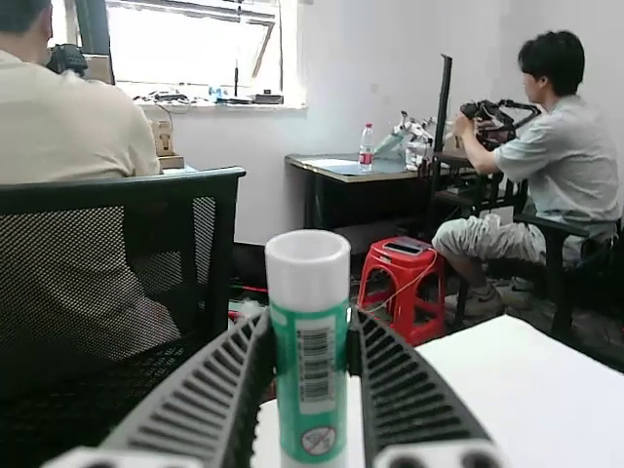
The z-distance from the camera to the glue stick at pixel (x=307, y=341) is 113 millimetres.
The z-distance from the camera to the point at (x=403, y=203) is 2569 millimetres.
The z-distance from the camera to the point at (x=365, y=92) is 2639 millimetres.
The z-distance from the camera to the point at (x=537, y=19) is 2609 millimetres.
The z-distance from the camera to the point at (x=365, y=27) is 2545 millimetres.
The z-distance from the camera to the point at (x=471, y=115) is 1918 millimetres.
